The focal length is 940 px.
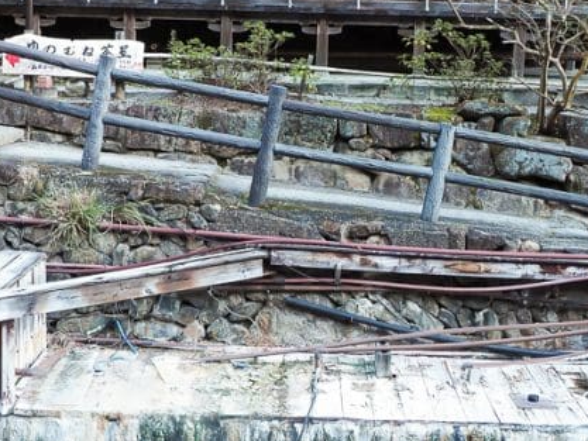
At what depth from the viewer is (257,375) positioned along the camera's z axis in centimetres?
657

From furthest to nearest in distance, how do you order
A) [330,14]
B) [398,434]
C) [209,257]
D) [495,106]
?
1. [330,14]
2. [495,106]
3. [209,257]
4. [398,434]

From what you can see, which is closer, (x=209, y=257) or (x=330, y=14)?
(x=209, y=257)

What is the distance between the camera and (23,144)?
9.61 metres

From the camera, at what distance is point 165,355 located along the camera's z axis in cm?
706

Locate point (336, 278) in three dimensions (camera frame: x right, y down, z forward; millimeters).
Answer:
(341, 456, 7678)

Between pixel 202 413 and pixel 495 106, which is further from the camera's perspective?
pixel 495 106

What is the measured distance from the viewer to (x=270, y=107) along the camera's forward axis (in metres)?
7.83

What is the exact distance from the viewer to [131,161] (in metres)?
9.44

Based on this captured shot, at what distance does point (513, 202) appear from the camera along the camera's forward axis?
9673mm

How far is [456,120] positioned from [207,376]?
17.6 ft

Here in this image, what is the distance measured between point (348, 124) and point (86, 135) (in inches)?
124

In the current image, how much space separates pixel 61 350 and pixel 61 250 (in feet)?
3.81

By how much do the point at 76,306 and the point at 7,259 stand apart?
0.81 meters

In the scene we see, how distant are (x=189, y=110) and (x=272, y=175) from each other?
130 cm

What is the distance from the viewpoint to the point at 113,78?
8.10 metres

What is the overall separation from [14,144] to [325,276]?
3783 millimetres

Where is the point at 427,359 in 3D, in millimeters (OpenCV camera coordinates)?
(969, 1000, 6946)

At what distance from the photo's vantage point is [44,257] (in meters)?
6.91

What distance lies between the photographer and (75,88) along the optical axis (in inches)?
444

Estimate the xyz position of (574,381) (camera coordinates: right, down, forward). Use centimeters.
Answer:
(191, 108, 655)

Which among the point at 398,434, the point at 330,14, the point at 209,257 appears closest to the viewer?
the point at 398,434

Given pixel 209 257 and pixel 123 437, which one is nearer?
pixel 123 437
